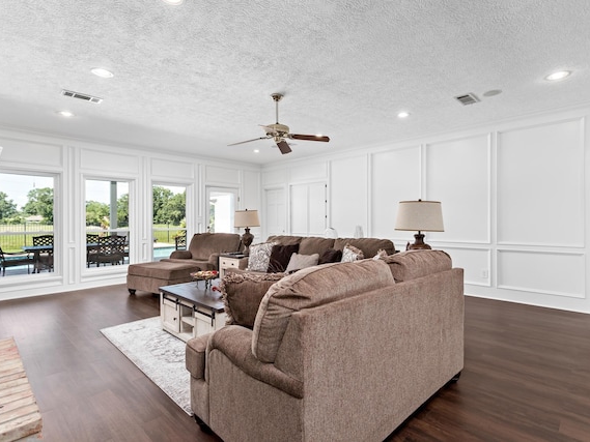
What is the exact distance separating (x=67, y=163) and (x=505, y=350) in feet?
21.9

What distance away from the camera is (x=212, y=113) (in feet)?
14.6

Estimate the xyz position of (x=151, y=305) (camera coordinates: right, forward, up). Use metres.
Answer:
(-1.97, 4.63, -1.17)

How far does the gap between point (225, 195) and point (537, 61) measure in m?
6.56

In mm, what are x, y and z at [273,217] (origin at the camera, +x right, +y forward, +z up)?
(-549, 8481, 82)

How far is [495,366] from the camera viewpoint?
2.54 m

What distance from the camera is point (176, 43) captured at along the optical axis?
2686mm

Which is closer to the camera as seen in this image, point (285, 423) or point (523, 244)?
point (285, 423)

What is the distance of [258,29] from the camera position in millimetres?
2468

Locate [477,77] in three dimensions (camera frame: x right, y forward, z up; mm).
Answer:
(1843, 3221, 1455)

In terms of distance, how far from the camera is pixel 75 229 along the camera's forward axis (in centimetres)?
574

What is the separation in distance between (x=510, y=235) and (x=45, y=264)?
733 cm

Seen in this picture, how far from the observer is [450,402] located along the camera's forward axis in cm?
207

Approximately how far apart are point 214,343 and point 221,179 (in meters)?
6.42

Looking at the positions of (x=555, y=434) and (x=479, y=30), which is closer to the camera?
(x=555, y=434)

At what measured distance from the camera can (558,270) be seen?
415 cm

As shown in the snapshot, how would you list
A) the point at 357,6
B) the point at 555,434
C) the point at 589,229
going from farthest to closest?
the point at 589,229, the point at 357,6, the point at 555,434

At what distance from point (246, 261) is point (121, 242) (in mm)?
2833

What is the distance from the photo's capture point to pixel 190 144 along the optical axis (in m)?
6.29

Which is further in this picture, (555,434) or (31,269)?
(31,269)

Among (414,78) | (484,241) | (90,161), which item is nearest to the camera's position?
(414,78)

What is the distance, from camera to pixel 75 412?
82.6 inches

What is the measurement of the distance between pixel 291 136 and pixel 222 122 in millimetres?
1728
